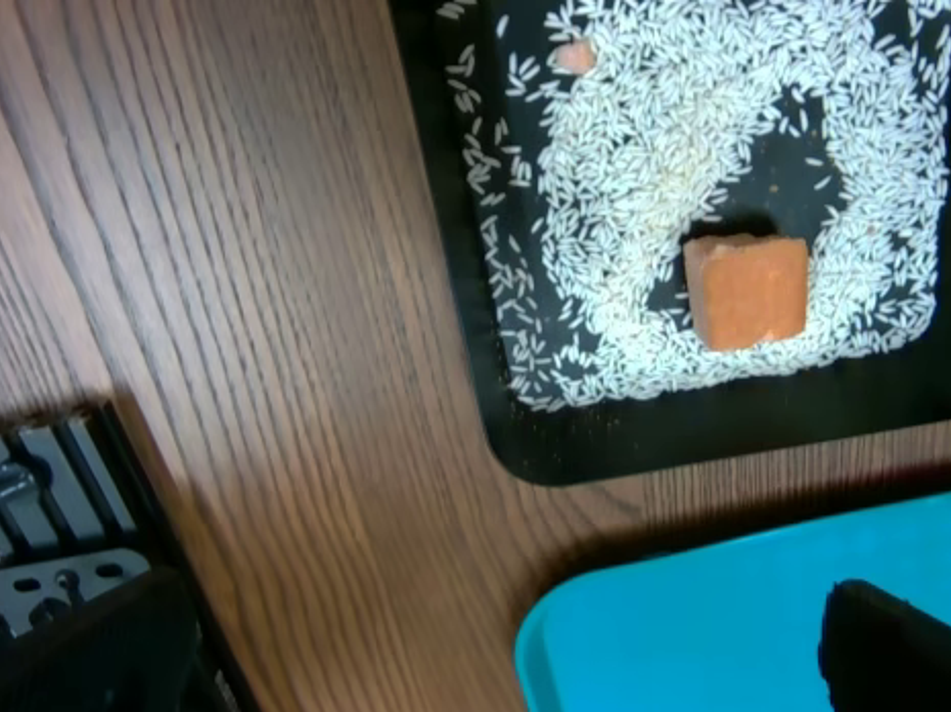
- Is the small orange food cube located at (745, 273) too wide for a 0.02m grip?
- Yes.
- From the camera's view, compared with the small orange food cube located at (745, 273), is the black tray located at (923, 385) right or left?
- Right.
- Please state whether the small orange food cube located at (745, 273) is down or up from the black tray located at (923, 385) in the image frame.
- Up.
